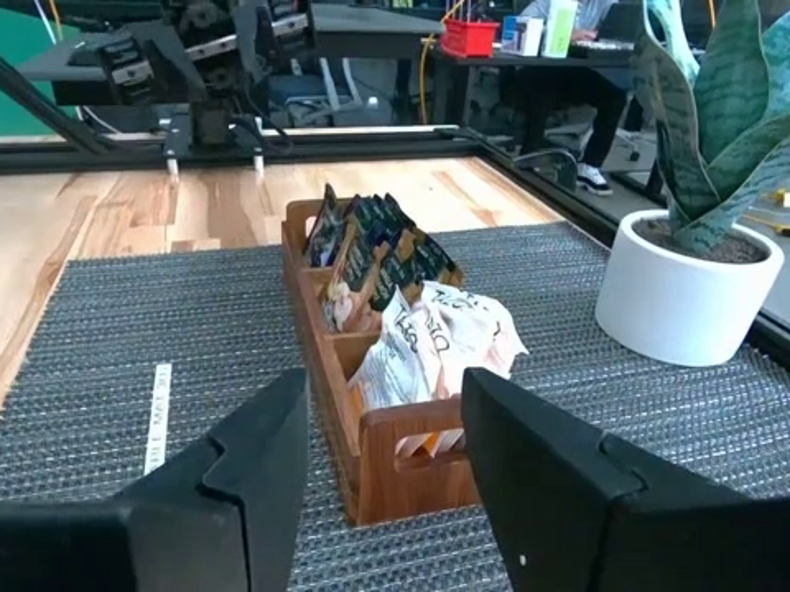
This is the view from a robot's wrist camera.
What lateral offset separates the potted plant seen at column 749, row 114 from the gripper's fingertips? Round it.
21 centimeters right.
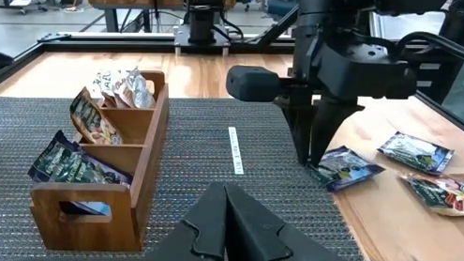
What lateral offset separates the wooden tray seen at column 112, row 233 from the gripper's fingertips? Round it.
8 centimeters left.
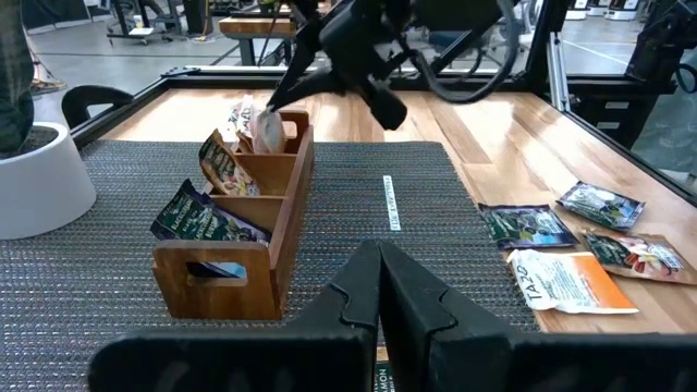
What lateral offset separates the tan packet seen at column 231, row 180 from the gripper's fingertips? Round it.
12 centimeters left.
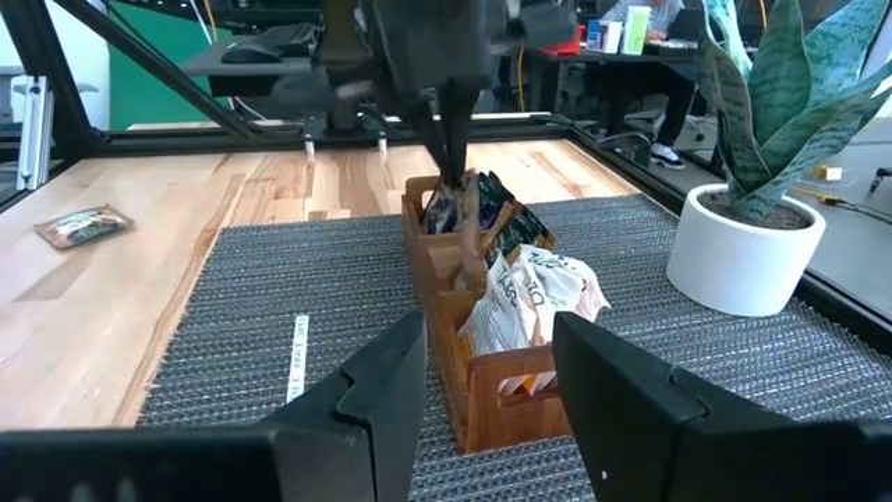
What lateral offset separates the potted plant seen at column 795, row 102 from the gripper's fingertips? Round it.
21 centimeters right.
